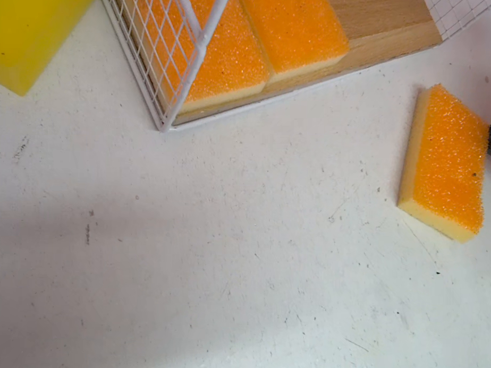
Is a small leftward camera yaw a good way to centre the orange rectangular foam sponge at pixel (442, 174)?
no
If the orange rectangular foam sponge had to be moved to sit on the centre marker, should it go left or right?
left
